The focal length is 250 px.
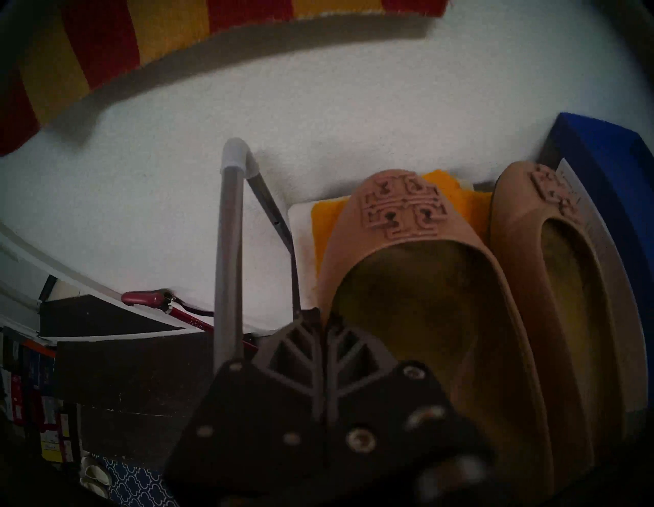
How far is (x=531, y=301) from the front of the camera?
10.9 cm

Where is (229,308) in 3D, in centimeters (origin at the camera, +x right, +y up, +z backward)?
(-4.7, -2.8, -11.9)

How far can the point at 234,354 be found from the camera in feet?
0.364

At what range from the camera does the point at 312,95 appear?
186 mm

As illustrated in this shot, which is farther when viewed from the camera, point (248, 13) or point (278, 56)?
point (278, 56)

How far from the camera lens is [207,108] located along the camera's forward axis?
18.1cm

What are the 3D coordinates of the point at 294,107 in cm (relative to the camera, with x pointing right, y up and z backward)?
(-2.5, 11.7, -19.2)

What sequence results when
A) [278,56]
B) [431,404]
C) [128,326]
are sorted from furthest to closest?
[128,326]
[278,56]
[431,404]

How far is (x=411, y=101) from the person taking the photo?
0.198 meters

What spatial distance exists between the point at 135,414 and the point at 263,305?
77.6 cm

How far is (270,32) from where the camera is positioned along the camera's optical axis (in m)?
0.141

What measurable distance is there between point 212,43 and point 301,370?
7.86 inches

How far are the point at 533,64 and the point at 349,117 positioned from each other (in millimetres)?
172

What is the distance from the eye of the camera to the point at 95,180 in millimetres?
216

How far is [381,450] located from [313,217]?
0.477 ft

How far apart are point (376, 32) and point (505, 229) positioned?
0.507 feet

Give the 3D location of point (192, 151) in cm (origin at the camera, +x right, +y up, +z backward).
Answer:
(-12.1, 9.2, -21.3)

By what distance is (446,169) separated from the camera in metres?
0.275

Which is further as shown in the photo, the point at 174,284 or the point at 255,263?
the point at 174,284

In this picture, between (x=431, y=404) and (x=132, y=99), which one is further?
(x=132, y=99)

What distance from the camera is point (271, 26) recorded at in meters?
0.137

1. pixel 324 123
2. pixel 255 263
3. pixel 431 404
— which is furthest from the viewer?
pixel 255 263

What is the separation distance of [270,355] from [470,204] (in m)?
0.164
